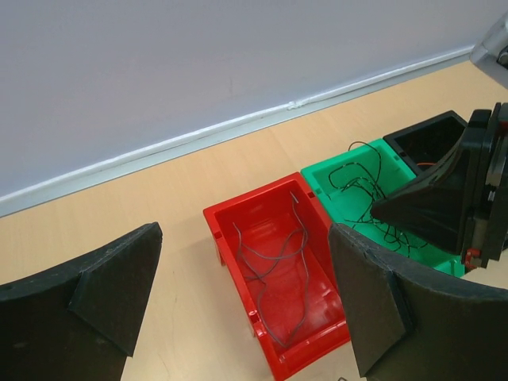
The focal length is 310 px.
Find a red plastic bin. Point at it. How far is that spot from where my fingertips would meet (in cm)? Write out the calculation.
Where the fingertips would meet: pixel (244, 228), depth: about 14.9 cm
Red plastic bin: pixel (262, 213), depth: about 37.9 cm
Forward = object depth - fingertip depth = 37.9 - 14.9 = 23.0 cm
Right of the fingertips: about 1.3 cm
Down from the fingertips: about 0.7 cm
Distance = sqrt(forward^2 + right^2 + down^2) = sqrt(23.0^2 + 1.3^2 + 0.7^2) = 23.0 cm
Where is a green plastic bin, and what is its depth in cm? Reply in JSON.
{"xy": [346, 205], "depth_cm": 42.1}
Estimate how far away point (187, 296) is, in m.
0.359
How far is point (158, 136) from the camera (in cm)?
47.4
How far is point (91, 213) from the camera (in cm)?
41.4
